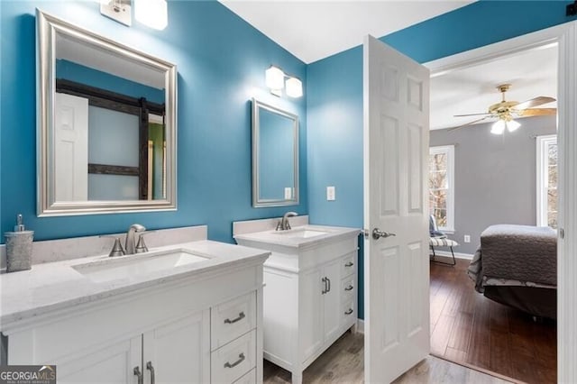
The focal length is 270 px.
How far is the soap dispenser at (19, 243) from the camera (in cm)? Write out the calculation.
Edges: (18, 213), (20, 271)
Actual size ≈ 21.1 cm
Apparent size = √((20 - 18)² + (271 - 213)²) = 58 px
Distance from the camera = focal length · actual size / apparent size = 270 · 21.1 / 58 = 98.2 cm
